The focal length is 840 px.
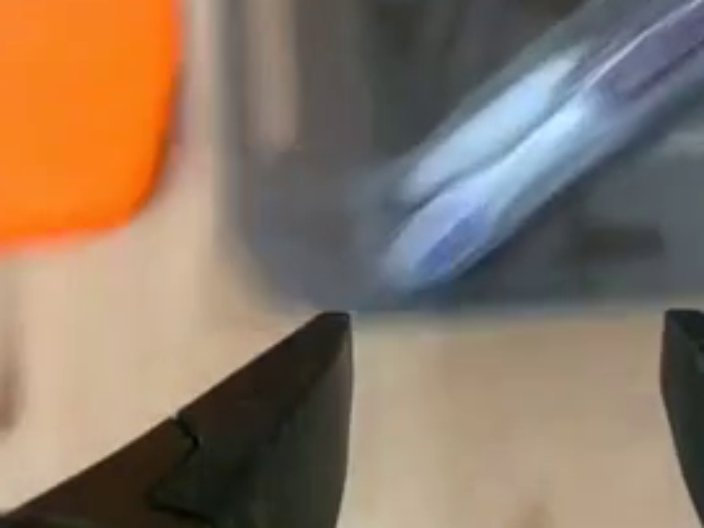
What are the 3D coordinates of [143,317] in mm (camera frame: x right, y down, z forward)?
(-64, 16, 271)

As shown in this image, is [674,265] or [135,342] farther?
[135,342]

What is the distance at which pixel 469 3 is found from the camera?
0.787 feet

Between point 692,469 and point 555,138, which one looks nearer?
point 692,469

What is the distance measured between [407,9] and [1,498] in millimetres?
201

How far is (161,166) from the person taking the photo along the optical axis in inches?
10.69

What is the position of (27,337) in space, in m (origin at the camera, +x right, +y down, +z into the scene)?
(-0.104, 0.023, 0.283)

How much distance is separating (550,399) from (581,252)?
4.2 centimetres

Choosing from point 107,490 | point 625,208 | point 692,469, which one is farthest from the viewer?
point 625,208

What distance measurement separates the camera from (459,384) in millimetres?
240

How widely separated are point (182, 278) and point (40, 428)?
68 millimetres

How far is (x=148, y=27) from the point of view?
0.27 metres

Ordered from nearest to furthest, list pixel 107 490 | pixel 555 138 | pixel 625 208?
pixel 107 490, pixel 555 138, pixel 625 208

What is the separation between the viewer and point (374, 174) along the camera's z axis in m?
0.24

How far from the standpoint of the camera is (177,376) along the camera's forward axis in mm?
266

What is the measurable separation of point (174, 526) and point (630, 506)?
0.19 m

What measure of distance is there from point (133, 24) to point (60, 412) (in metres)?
0.13

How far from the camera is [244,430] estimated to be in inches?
2.88

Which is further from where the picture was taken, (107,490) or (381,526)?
(381,526)

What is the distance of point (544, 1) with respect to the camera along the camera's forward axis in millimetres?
233

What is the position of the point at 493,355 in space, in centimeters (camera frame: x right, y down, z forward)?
(4.0, 2.6, 23.7)

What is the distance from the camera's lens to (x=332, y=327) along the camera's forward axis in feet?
0.33

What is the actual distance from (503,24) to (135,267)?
13.7cm
